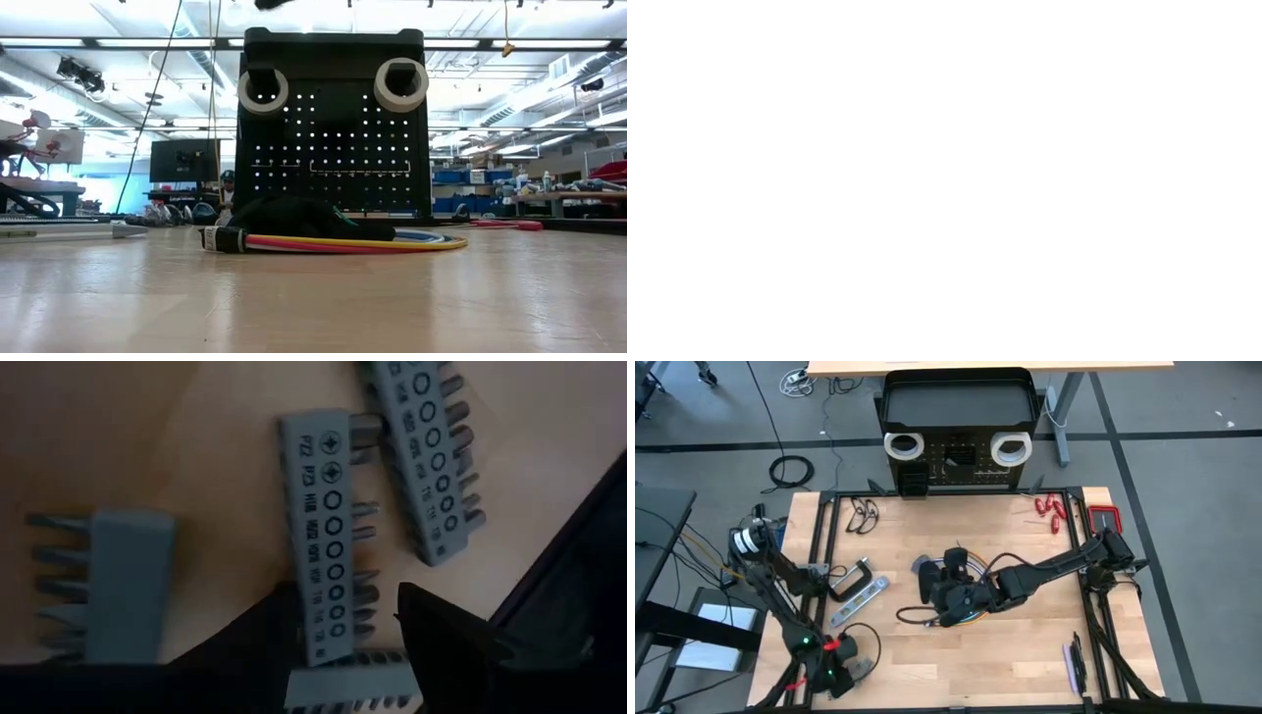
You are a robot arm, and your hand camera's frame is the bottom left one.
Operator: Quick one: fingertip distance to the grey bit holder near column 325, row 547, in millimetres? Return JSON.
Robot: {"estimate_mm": 24}
